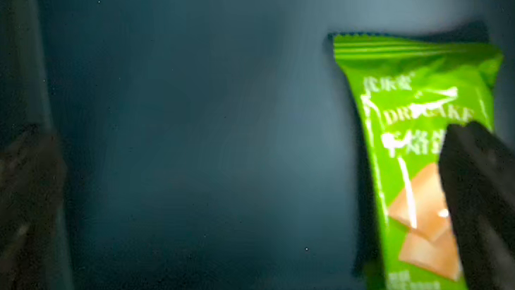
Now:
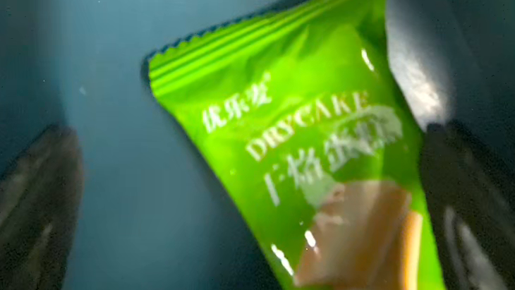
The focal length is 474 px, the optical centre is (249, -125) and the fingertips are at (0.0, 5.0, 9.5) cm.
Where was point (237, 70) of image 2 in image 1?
[392, 63]
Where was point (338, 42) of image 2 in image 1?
[463, 73]
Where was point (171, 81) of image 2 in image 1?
[346, 53]
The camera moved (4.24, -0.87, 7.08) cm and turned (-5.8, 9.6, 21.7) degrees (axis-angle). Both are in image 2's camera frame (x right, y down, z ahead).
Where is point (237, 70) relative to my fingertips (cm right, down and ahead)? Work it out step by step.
Same point in image 1: (392, 63)
Lens distortion: small
Without the rotation = (392, 63) rotated by (5.8, -9.6, -21.7) degrees = (354, -43)
Parallax in x = 354 - 237 = 117 px
Pixels from centre = 354 - 249 = 105 px
Depth = (focal length * move right - pixels from centre * move ahead) / parallax = (474 * 4.24 - 105 * 7.08) / 117 = (2009.76 - 743.4) / 117 = 1266.36 / 117 = 10.8 cm
Right of the camera: about -0.3 cm
Down from the camera: about 4.2 cm
From the fingertips = (right, down, depth) - fingertips = (-0.3, 4.2, 10.8) - (0.0, 5.0, 9.5) = (-0.3, -0.8, 1.3) cm
Would the fingertips close on that exact spot? no
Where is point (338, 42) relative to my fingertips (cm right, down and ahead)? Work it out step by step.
Same point in image 1: (463, 73)
Lens distortion: small, but non-square pixels can throw off triangulation
Depth by eye: about 10.6 cm
Right of the camera: about 2.0 cm
Down from the camera: about 3.5 cm
From the fingertips = (right, down, depth) - fingertips = (2.0, 3.5, 10.6) - (0.0, 5.0, 9.5) = (2.0, -1.5, 1.1) cm
Would the fingertips close on that exact spot? no
